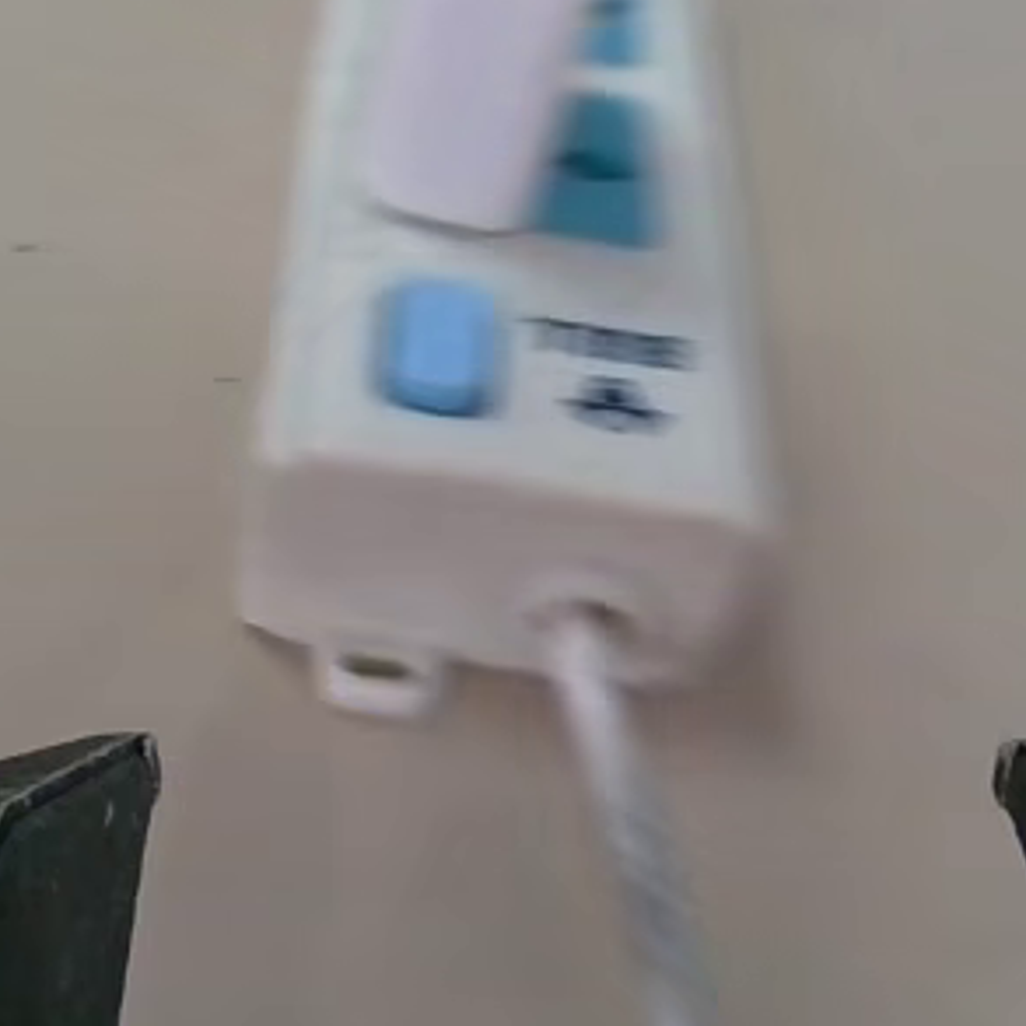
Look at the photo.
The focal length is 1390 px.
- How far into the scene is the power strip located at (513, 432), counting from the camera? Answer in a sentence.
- The power strip located at (513, 432) has a depth from the camera of 15.8 cm.
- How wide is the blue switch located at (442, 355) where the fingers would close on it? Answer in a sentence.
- The span of the blue switch located at (442, 355) from edge to edge is 1.5 cm.
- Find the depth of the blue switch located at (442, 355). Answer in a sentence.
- The distance from the camera to the blue switch located at (442, 355) is 15.8 cm.
